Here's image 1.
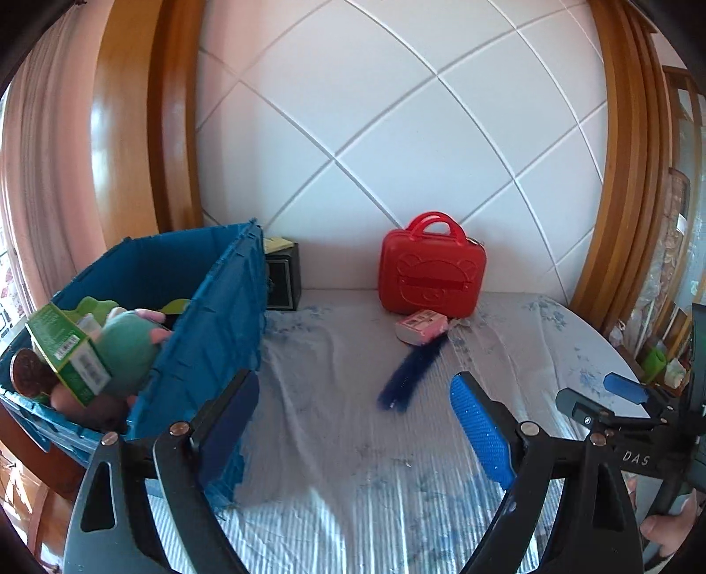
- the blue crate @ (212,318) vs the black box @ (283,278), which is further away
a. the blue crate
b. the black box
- b
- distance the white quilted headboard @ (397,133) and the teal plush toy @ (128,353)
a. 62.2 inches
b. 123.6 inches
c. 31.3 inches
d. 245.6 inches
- c
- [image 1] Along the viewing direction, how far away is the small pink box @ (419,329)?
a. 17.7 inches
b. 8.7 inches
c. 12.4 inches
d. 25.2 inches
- d
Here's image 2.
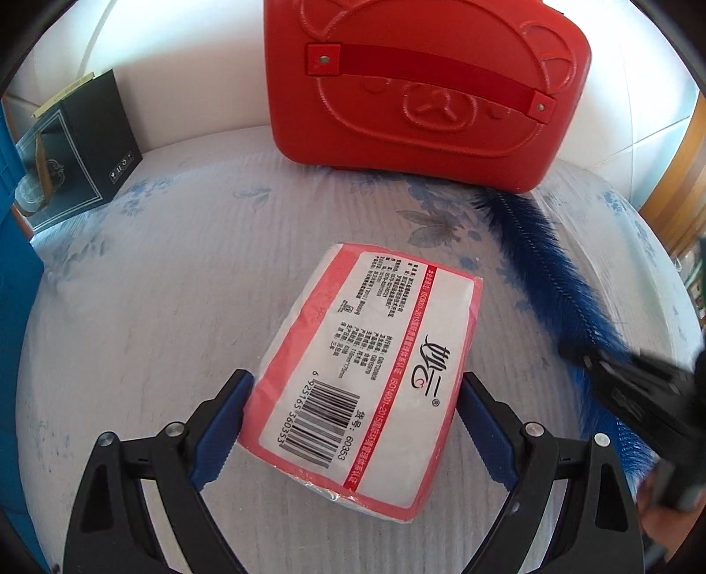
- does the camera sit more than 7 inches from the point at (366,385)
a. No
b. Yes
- a
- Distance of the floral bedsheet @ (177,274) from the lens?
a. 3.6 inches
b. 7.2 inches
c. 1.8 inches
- b
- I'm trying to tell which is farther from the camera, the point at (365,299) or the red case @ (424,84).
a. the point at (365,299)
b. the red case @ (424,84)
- b
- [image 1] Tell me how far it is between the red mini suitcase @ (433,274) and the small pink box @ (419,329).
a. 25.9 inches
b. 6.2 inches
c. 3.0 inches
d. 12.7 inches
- b
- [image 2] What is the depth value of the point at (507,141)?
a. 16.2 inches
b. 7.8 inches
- b
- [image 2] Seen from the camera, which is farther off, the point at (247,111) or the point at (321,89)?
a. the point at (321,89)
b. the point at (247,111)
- b
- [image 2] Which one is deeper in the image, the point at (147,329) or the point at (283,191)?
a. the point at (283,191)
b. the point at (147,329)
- a
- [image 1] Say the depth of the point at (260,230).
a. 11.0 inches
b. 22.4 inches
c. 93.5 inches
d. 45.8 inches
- b
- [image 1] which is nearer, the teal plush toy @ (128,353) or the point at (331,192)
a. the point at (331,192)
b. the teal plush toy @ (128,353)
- b
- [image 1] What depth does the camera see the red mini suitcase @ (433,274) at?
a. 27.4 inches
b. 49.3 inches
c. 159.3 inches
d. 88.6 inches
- a
